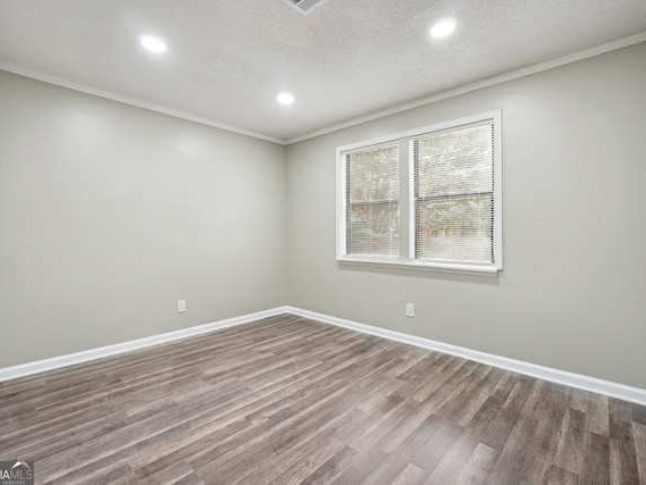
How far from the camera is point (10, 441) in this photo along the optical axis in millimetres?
1911

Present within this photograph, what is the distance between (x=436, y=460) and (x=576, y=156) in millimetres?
2461

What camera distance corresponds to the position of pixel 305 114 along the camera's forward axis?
152 inches

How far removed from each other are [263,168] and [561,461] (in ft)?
14.0

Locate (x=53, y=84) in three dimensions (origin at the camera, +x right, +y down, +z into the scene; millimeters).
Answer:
(-2408, -1414, 2938)

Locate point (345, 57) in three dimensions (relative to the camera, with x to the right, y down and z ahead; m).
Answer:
(0.18, -1.49, 2.63)

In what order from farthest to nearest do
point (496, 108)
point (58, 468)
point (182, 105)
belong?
point (182, 105)
point (496, 108)
point (58, 468)

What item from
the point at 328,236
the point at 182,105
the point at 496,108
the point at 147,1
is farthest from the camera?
the point at 328,236

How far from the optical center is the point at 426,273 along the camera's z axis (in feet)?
11.4

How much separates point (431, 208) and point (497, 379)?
5.62ft

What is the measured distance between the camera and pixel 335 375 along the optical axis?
282 centimetres

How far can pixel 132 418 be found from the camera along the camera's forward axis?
2.16 metres

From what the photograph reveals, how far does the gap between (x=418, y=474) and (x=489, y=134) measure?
2.82m

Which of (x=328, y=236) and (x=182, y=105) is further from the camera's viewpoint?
(x=328, y=236)

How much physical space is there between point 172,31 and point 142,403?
264 cm

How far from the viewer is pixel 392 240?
3.84 metres

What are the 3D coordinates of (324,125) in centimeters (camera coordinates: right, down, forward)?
(2, -154, 430)

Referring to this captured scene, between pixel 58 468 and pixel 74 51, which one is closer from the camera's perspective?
pixel 58 468

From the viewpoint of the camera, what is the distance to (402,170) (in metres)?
3.67

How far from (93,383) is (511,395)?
328 cm

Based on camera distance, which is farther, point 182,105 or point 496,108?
point 182,105

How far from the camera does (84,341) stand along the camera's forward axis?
3121 millimetres

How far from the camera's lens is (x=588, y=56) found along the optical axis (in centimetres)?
251
